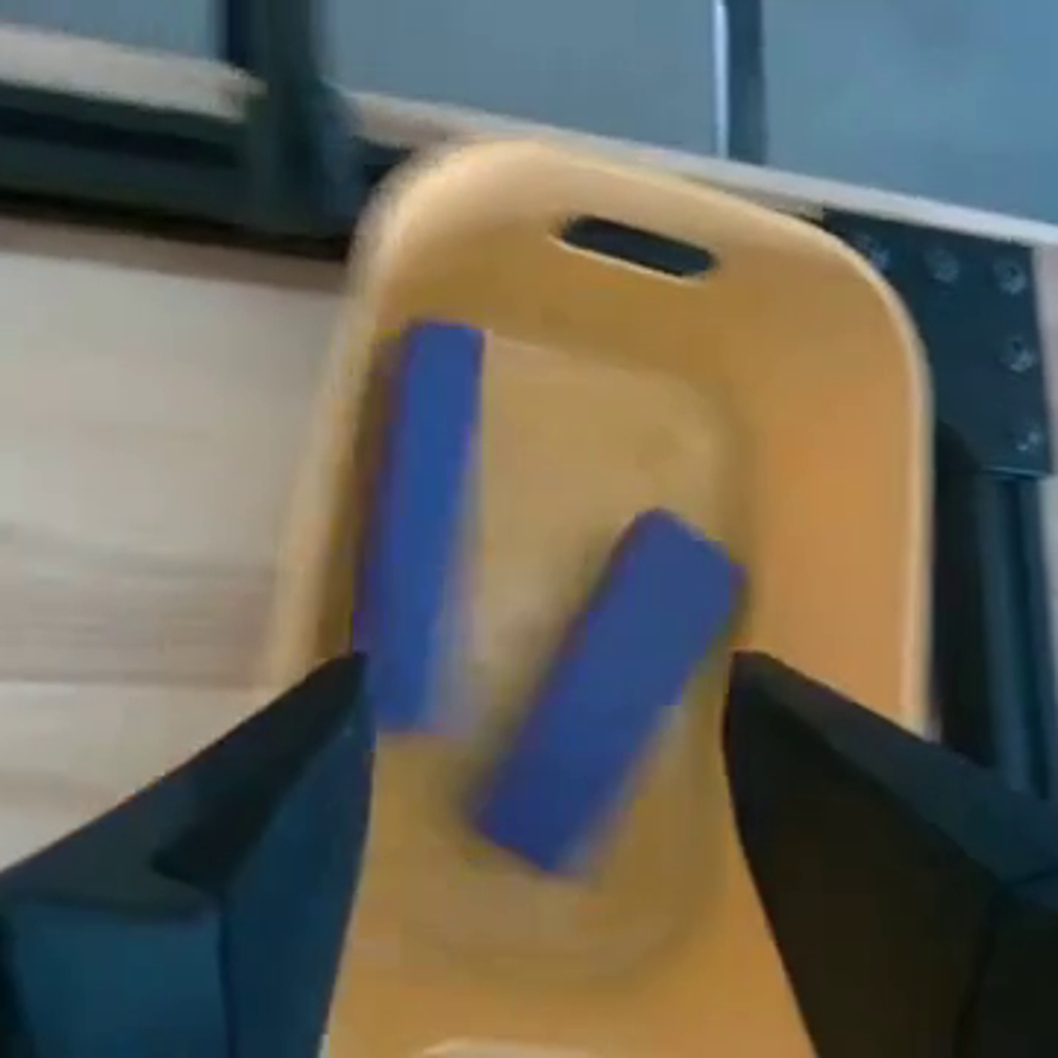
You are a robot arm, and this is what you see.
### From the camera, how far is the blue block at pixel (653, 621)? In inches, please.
The depth is 8.1 inches.

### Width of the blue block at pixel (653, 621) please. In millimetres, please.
I'd estimate 27 millimetres.

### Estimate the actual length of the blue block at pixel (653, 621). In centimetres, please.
My estimate is 7.9 centimetres.

